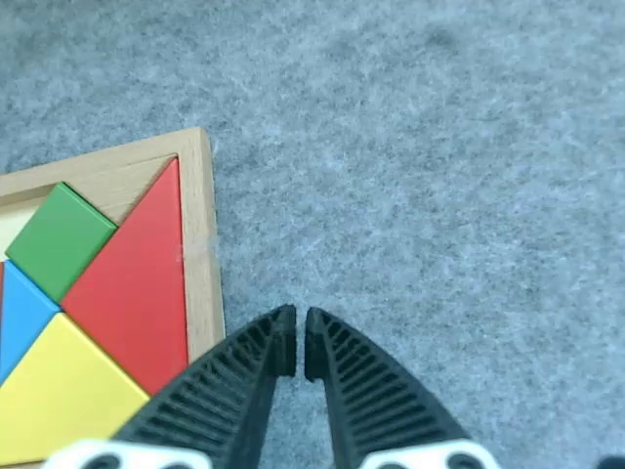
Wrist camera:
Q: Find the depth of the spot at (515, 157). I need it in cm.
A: 15.2
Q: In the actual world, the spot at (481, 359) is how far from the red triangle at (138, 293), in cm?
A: 11.9
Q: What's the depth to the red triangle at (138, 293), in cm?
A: 15.8
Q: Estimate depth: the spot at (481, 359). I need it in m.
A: 0.138
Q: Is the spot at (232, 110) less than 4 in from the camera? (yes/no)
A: No
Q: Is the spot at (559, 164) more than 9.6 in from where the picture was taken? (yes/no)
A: No
